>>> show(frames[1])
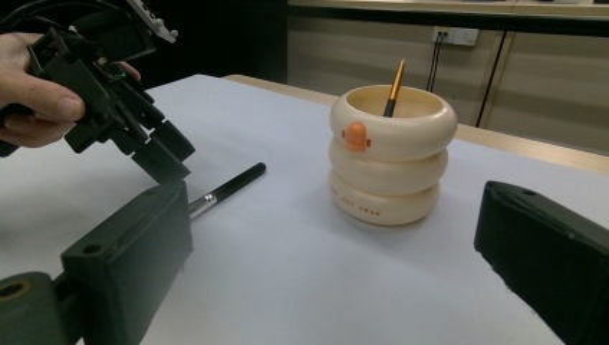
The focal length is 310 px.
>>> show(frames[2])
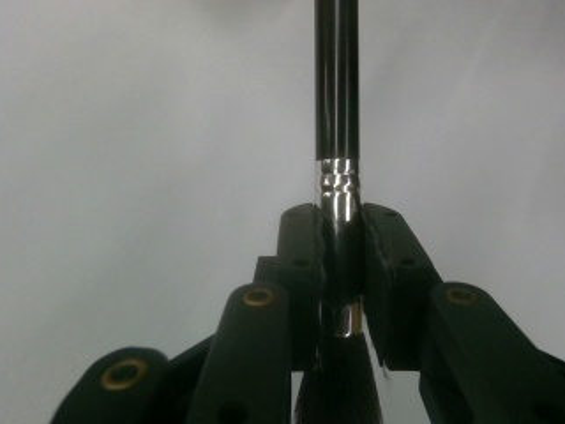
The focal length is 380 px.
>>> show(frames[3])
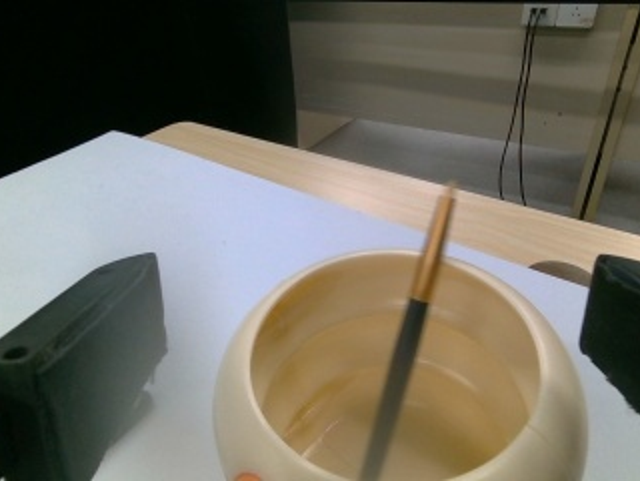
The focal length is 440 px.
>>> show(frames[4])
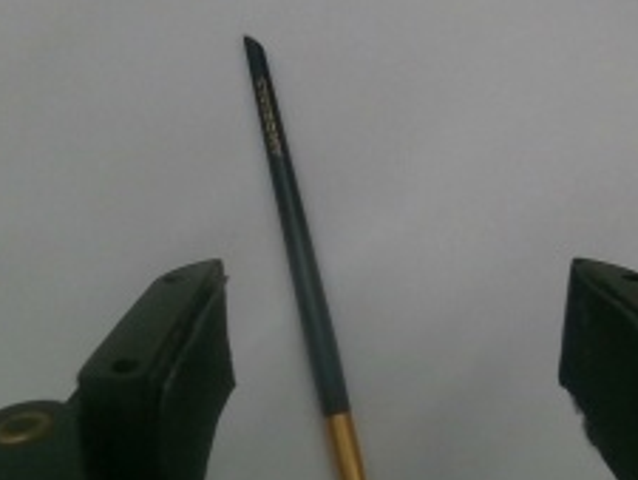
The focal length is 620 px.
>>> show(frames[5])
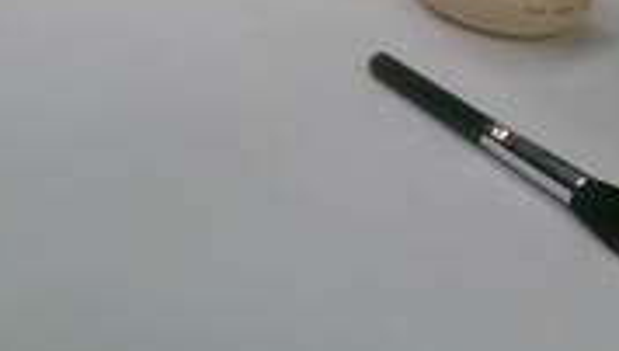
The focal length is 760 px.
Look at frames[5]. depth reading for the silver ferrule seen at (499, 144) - 328 mm
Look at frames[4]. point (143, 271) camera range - 166 mm
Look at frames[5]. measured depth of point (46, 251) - 240 mm
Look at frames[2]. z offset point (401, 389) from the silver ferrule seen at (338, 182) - 90 mm
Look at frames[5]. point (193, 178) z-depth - 285 mm
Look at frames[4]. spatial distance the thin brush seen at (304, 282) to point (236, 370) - 30 mm
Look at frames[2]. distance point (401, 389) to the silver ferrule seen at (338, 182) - 133 mm
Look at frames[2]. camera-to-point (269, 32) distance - 228 mm
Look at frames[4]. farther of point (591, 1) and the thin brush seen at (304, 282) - point (591, 1)
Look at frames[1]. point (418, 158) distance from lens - 232 mm
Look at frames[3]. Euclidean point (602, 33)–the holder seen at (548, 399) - 1269 mm
